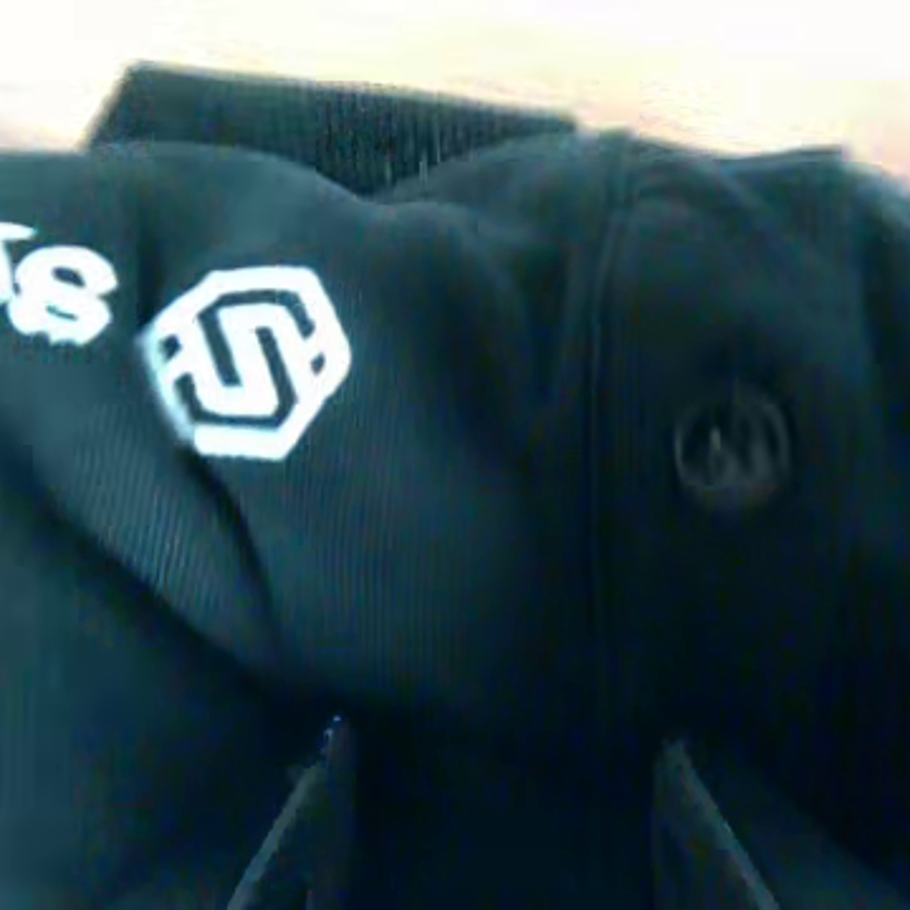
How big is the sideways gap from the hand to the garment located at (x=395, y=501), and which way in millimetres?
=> left 9
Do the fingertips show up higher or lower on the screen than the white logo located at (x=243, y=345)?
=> lower
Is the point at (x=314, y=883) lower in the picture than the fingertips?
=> yes
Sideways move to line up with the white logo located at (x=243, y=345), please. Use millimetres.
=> left 28
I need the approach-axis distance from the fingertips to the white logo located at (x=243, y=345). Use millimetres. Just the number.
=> 22
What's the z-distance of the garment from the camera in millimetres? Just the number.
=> 94
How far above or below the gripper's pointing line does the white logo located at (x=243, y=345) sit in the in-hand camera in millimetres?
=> up 41
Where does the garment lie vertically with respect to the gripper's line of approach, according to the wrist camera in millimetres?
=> up 26
